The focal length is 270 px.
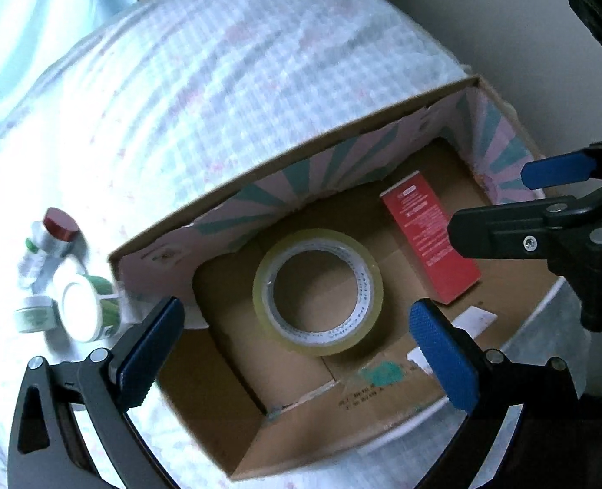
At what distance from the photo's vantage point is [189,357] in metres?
0.186

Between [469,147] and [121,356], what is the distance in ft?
1.019

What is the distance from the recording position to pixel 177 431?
8.85 inches

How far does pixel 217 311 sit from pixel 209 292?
0.066 ft

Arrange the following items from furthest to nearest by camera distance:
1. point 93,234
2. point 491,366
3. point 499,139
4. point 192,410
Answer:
1. point 93,234
2. point 499,139
3. point 192,410
4. point 491,366

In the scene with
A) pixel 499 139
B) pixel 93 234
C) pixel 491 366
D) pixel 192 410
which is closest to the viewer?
pixel 491 366

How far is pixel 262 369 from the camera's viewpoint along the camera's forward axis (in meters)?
0.232

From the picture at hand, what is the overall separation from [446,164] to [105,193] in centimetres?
40.5

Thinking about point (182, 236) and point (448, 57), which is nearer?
point (182, 236)

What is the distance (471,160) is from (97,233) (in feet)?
1.439

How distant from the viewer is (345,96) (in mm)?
272

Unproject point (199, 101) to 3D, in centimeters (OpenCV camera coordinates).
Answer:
(-12.4, -17.3, 27.7)

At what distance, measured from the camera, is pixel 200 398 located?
0.536 feet

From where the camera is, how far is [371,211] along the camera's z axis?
0.252m

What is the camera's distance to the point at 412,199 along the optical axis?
212 mm

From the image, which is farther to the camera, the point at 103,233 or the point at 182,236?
the point at 103,233

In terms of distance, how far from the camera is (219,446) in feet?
0.453

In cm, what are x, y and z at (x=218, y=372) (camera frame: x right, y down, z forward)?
(-7.2, 11.3, 20.7)

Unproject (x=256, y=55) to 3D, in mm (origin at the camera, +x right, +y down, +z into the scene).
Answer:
(-58, -246, 283)

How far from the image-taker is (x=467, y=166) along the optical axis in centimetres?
24.4

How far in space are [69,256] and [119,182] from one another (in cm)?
12.7

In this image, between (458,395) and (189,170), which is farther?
(189,170)

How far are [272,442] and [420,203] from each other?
8.98 inches
